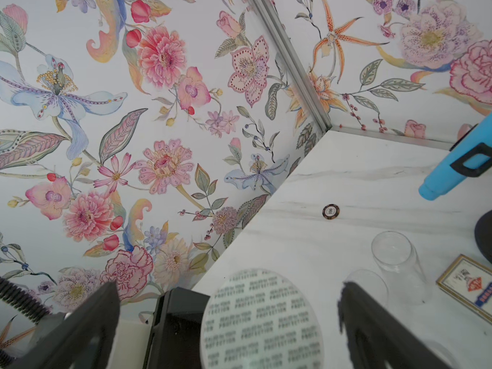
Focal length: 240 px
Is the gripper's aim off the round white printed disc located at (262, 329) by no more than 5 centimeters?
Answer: yes
